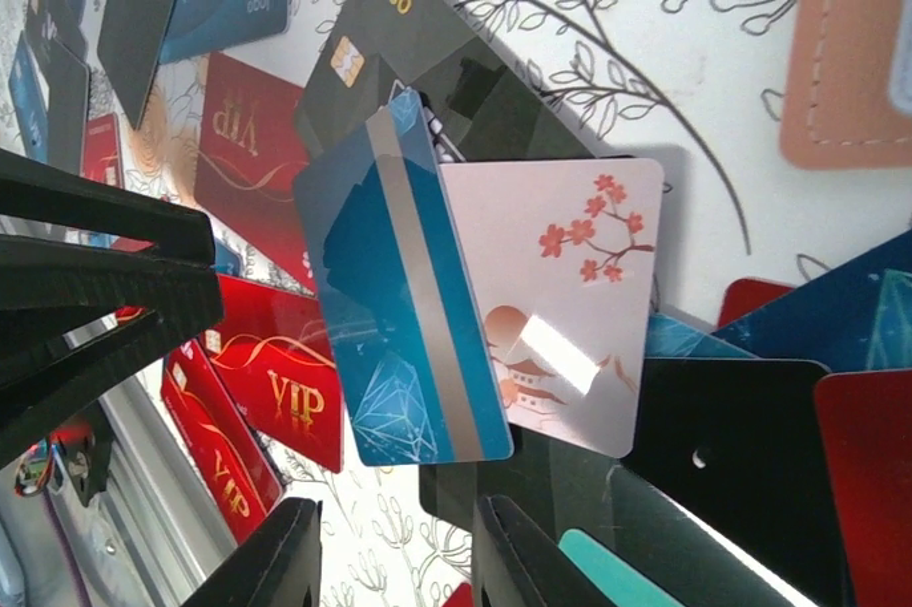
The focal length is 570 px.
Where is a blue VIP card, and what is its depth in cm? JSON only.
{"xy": [399, 311], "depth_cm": 14.2}
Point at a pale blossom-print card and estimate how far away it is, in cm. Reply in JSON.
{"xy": [556, 218], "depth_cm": 11.0}
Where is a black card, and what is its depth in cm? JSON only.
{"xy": [137, 63], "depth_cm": 23.2}
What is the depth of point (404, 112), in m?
0.133
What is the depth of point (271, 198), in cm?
18.0
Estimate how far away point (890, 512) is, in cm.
8.1
